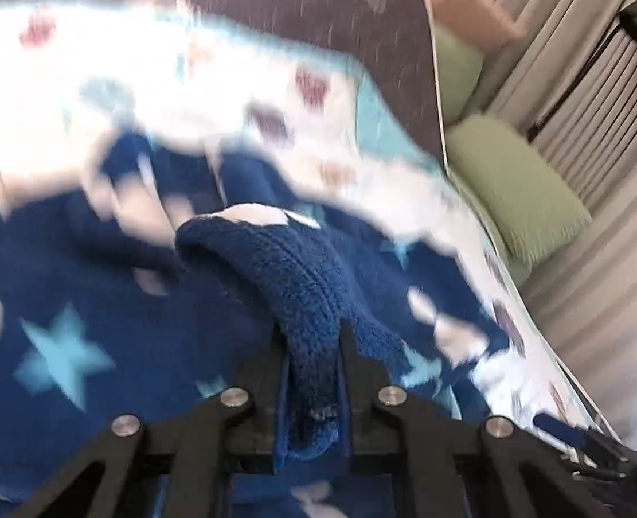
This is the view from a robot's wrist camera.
Give me the depth of pixel (79, 242).
[1] 40.1 centimetres
[2] 19.9 centimetres
[3] 28.3 centimetres
[4] 56.9 centimetres

[2] 19.9 centimetres

What distance is pixel (536, 290) from the camera at?
[1] 111.0 centimetres
[2] 35.3 centimetres
[3] 75.8 centimetres
[4] 51.7 centimetres

[1] 111.0 centimetres

which one closer to camera, pixel (260, 483) or pixel (113, 319)?
[1] pixel (260, 483)
[2] pixel (113, 319)

[1] pixel (260, 483)

Let me check the distance from pixel (104, 251) to pixel (402, 220).
[1] 41.1 centimetres
[2] 26.7 centimetres

[1] 41.1 centimetres

camera to pixel (157, 82) longer than camera to pixel (104, 251)?
[1] Yes
[2] No

[1] Yes

